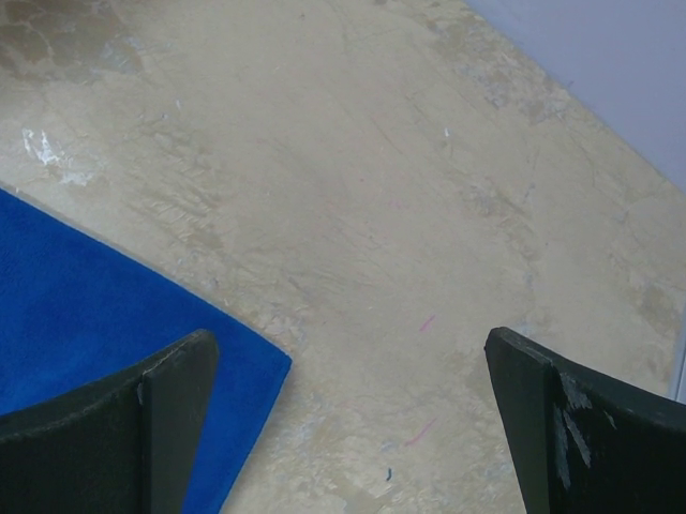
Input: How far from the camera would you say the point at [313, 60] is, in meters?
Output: 0.36 meters, roughly.
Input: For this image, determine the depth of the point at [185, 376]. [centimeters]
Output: Its depth is about 12 centimeters.
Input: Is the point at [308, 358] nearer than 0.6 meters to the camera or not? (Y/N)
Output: Y
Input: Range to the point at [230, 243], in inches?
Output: About 12 inches from the camera.
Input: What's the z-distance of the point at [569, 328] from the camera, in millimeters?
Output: Approximately 372 millimeters.
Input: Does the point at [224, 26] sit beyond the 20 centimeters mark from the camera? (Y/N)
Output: Y
